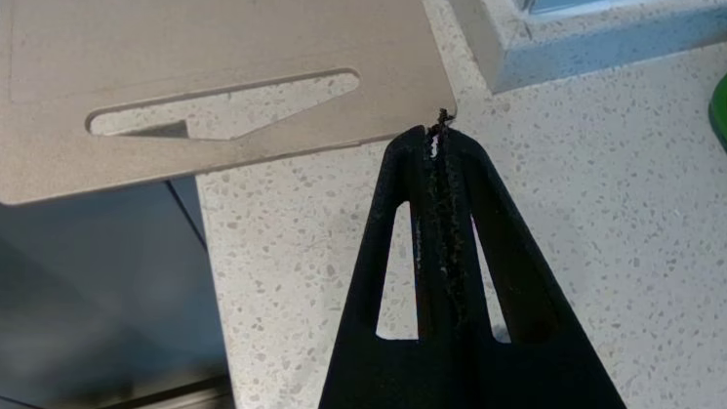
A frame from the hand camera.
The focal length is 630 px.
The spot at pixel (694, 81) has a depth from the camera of 0.36 meters.
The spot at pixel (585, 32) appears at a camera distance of 0.33 meters.
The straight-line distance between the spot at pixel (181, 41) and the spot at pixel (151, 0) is 0.04 meters.
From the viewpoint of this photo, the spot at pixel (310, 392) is 0.29 meters away.
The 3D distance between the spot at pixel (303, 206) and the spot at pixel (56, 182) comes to 0.13 meters.
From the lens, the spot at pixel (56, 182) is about 0.33 meters away.
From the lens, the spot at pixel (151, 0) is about 0.38 meters away.
